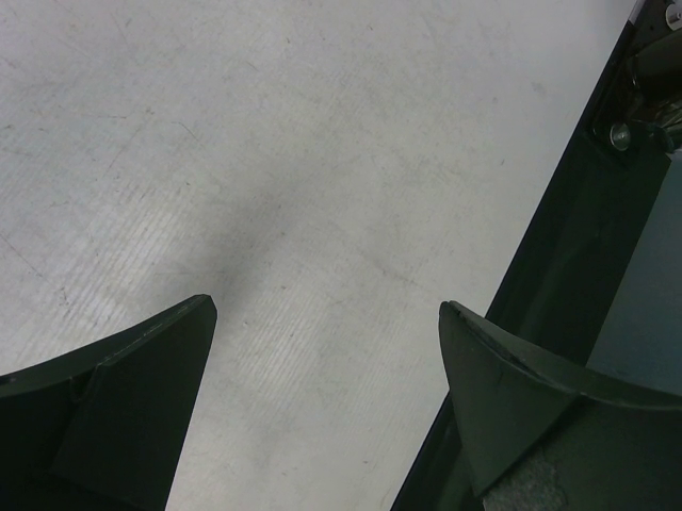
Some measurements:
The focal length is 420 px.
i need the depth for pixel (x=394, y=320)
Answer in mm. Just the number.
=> 344
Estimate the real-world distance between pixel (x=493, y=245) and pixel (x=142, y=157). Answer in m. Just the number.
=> 0.295
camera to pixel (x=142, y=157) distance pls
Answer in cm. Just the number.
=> 27.8
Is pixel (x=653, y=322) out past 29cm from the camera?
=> Yes
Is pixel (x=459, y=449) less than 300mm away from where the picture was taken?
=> No
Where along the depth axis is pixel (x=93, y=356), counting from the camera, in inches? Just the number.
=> 3.5
